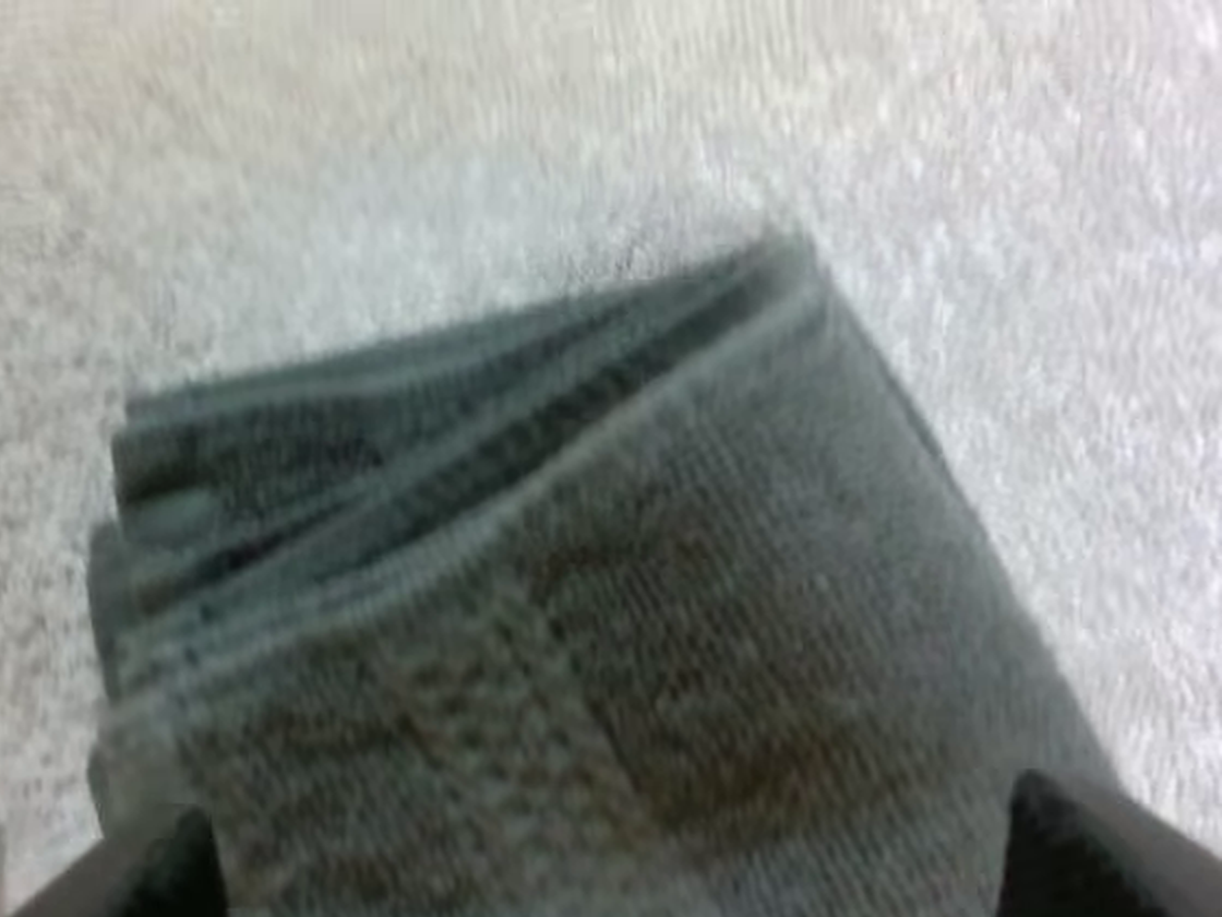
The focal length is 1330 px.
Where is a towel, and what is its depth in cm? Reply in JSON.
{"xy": [618, 725], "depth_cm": 18.9}
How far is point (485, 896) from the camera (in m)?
0.191
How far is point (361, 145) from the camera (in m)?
0.248
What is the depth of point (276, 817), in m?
0.191
